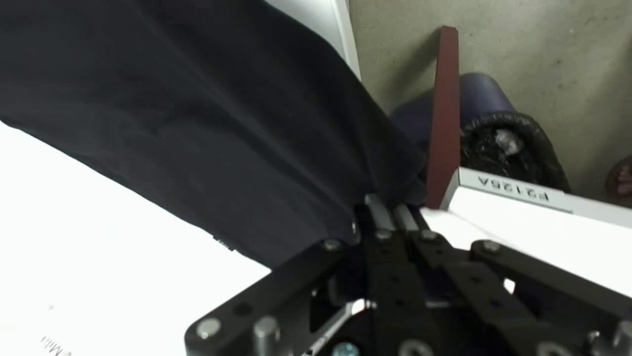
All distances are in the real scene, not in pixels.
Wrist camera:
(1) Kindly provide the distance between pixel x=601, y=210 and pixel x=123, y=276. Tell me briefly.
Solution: About 52.6 cm, straight-line.
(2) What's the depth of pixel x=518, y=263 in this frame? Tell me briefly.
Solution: Its depth is about 11.5 cm.
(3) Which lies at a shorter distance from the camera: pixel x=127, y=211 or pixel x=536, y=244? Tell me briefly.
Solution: The nearer one is pixel x=536, y=244.
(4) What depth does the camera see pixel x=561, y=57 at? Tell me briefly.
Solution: Approximately 88.2 cm.
